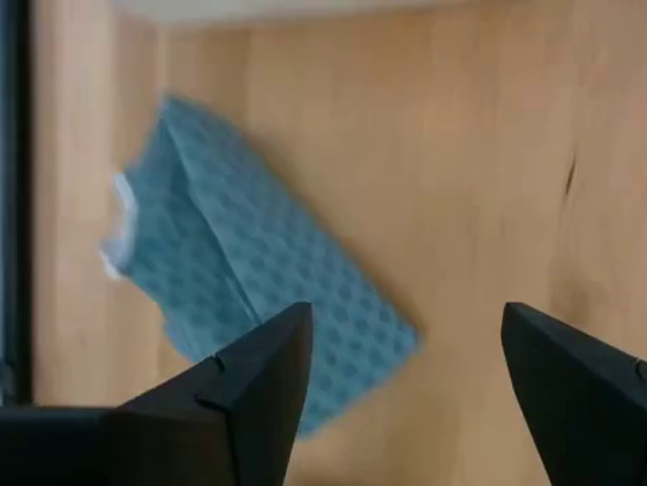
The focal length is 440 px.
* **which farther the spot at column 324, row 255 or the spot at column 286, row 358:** The spot at column 324, row 255.
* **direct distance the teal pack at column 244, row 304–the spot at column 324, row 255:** 73 millimeters.
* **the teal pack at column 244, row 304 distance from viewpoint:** 336 millimeters.
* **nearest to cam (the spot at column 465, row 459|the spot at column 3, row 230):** The spot at column 465, row 459.
